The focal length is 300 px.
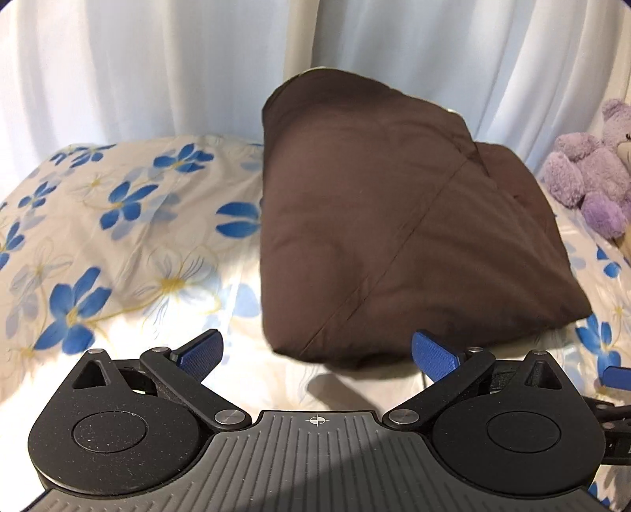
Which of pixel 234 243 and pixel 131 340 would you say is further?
pixel 234 243

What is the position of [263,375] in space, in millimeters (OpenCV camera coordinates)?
(-38, 79, 194)

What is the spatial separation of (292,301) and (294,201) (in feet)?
0.26

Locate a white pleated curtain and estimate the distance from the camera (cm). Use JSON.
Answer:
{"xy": [138, 67], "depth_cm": 39.5}

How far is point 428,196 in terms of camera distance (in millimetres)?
190

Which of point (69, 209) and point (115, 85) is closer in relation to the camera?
point (69, 209)

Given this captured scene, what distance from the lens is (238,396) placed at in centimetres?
18.2

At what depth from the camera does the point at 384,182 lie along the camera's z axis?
201mm

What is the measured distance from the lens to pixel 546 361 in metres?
0.07

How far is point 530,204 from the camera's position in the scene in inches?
8.77

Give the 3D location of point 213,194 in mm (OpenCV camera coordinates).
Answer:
(-127, -81, 340)

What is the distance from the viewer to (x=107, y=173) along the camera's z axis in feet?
1.24

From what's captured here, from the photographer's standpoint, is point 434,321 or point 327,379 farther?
point 327,379

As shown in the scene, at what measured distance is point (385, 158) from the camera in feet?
0.71

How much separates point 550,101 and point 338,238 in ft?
2.16

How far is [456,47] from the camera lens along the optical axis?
1.337 feet

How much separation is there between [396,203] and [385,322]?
7.9 centimetres

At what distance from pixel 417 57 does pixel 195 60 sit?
1.324ft

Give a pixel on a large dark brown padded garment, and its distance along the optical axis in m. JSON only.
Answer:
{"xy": [398, 232], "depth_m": 0.180}
